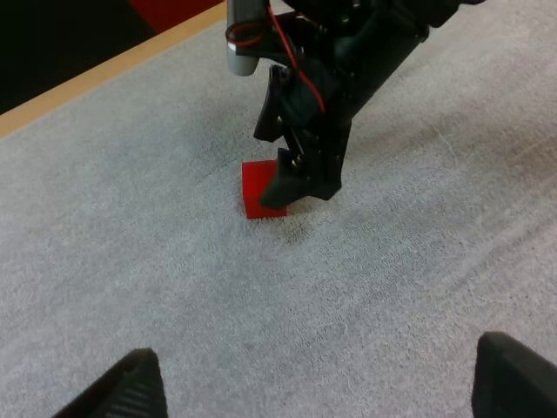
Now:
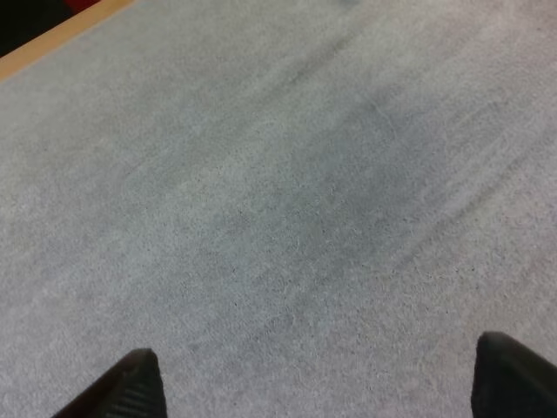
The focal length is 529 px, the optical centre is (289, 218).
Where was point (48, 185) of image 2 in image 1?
[126, 186]
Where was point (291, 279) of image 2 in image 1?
[345, 291]
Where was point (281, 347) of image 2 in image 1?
[332, 355]
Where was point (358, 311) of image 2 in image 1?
[409, 327]
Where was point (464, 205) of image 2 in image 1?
[521, 234]
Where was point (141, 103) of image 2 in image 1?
[215, 117]
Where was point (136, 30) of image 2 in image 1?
[214, 51]
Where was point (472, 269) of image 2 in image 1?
[526, 296]
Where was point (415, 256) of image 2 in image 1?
[469, 279]
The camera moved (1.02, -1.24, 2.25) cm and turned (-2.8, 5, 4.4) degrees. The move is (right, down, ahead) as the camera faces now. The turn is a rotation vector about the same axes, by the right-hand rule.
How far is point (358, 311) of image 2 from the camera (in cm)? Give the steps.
Match in image 1: (409, 327)
Lens distortion: small
Without the rotation = (409, 327) rotated by (2.8, -5, -4.4) degrees = (367, 291)
Disparity in y = 291 - 311 = -20 px
Pixels from centre = 291 - 218 = 73 px
Depth = (focal length × move down - pixels from centre × move ahead) / disparity = (529 × (-1.24) - 73 × 2.25) / (-20) = (-655.96 - 164.25) / (-20) = -820.21 / (-20) = 41.0 cm
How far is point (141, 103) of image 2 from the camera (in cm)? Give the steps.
Match in image 1: (215, 117)
Lens distortion: small
Without the rotation = (215, 117) rotated by (2.8, -5, -4.4) degrees = (157, 96)
Disparity in x = 157 - 141 = 16 px
Pixels from centre = 157 - 289 = -132 px
Depth = (focal length × move right - pixels from centre × move ahead) / disparity = (529 × 1.02 - (-132) × 2.25) / 16 = (539.58 - (-297)) / 16 = 836.58 / 16 = 52.3 cm
